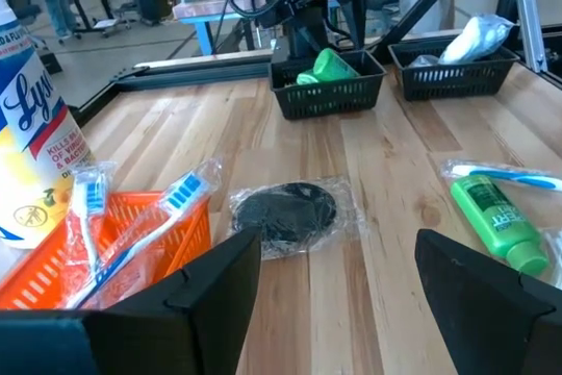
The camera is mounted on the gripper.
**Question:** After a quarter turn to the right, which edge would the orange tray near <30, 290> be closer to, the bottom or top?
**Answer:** Top

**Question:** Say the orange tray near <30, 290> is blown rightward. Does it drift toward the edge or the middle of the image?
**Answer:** The middle

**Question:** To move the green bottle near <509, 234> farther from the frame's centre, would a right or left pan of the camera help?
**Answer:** Left

